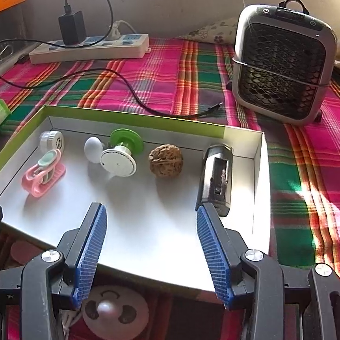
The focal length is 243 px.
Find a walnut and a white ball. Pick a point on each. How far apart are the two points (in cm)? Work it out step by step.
Walnut: at (166, 160), depth ~ 20.0 cm
White ball: at (93, 147), depth ~ 22.4 cm
Difference in the image plane ~ 6.7 cm
Depth difference = 22.4 - 20.0 = 2.4 cm
Distance = sqrt(difference in the image plane**2 + depth difference**2) = sqrt(6.7**2 + 2.4**2) = 7.1 cm
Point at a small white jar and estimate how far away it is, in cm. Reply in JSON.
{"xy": [52, 140], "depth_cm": 22.9}
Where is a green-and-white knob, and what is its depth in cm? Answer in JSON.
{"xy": [119, 155], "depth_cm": 20.2}
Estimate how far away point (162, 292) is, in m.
0.140
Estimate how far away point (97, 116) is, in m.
0.249
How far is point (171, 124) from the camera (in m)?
0.229
